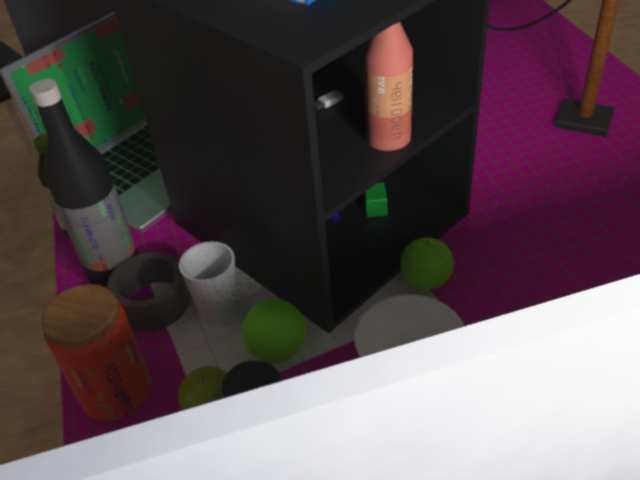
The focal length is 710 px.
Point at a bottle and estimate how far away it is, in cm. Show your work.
Position in the image: (388, 89)
Edge pixels: (364, 86), (411, 86)
Span in pixels = 411 - 364 = 47 px
True span ≈ 5.2 cm
Distance = focal length · true span / span in pixels = 710 · 5.2 / 47 = 78.6 cm
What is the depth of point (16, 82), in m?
1.050
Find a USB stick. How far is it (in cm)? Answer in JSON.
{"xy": [328, 99], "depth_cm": 90.6}
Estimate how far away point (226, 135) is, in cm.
79.7
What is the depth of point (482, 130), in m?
1.180
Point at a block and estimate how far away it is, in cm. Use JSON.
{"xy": [376, 200], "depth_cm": 100.4}
